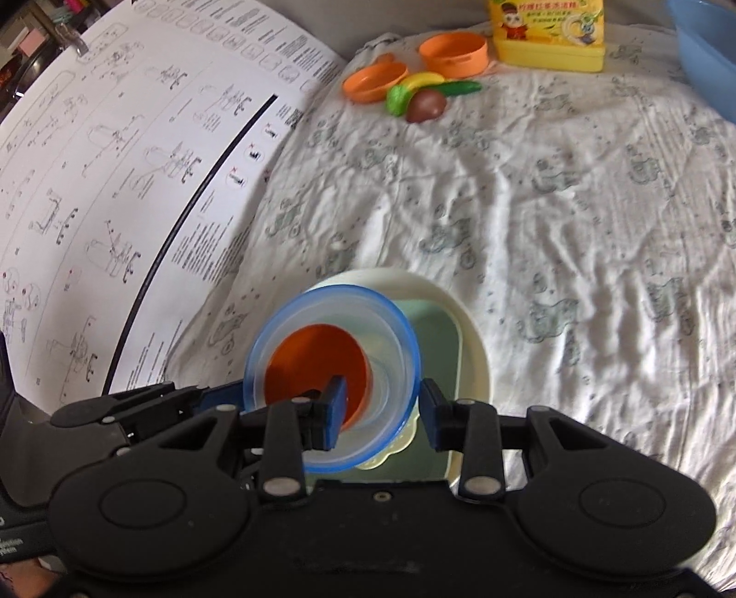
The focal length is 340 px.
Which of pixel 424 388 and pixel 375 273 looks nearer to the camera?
pixel 424 388

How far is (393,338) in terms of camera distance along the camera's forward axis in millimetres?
159

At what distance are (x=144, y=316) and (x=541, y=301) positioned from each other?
0.427 meters

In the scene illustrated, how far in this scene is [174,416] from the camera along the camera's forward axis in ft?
0.504

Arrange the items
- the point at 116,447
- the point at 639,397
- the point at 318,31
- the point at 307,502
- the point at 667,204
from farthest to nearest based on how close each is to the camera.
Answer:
the point at 318,31 > the point at 667,204 > the point at 639,397 > the point at 116,447 > the point at 307,502

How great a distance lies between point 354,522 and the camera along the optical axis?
0.048 metres

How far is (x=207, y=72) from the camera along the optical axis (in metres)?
0.400

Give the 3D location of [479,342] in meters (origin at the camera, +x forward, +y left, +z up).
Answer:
(0.210, -0.062, -0.024)

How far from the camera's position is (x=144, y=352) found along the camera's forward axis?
348 mm

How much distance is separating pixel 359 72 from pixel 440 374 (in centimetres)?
43.9

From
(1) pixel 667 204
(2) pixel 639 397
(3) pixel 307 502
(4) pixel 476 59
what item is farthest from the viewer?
(4) pixel 476 59

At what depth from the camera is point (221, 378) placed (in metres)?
0.305

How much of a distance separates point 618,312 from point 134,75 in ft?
2.228

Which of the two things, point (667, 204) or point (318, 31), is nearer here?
point (667, 204)

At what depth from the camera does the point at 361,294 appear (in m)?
0.170

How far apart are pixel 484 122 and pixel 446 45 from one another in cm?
18.6

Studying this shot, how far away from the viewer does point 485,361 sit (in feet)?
0.666

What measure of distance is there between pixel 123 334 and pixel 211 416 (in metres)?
0.374

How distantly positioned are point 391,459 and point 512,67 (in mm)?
462

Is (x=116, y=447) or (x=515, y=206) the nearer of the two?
(x=116, y=447)

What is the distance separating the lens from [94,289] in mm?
316

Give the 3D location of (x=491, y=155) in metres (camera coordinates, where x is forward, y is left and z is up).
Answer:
(0.291, -0.105, 0.140)

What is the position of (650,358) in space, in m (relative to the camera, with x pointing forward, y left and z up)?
(0.178, -0.185, -0.038)
